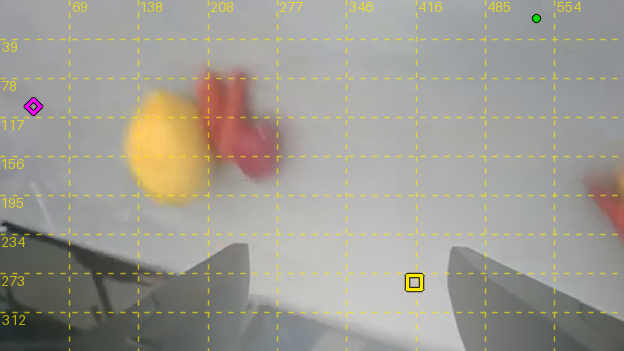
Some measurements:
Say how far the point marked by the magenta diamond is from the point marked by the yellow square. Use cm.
approx. 32.7 centimetres
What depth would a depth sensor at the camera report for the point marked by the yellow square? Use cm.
approx. 26.6 centimetres
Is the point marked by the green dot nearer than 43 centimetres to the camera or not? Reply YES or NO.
YES
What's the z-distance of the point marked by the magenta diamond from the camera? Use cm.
approx. 34.6 centimetres
